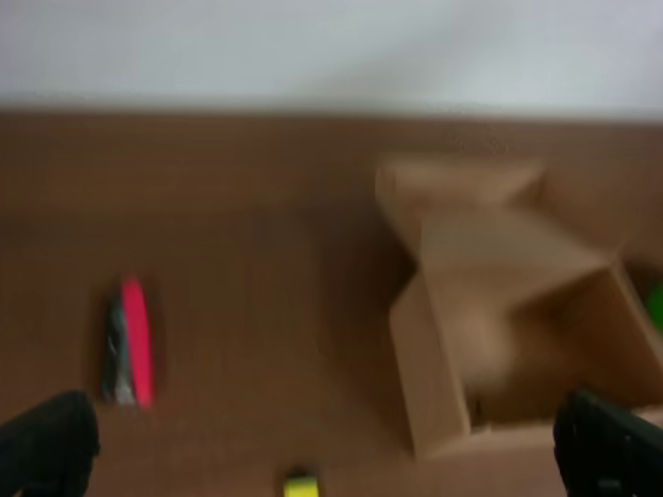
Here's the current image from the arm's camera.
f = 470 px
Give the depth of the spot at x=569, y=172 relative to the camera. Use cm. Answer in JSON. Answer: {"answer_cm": 63.7}
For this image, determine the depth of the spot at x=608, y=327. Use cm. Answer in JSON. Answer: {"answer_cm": 43.6}
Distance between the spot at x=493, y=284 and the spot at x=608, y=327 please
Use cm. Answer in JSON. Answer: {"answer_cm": 11.4}
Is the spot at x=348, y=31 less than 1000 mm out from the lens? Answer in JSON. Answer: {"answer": true}
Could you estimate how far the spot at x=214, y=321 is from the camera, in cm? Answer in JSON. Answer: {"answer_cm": 42.7}
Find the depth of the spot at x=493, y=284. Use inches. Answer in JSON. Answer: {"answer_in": 17.2}
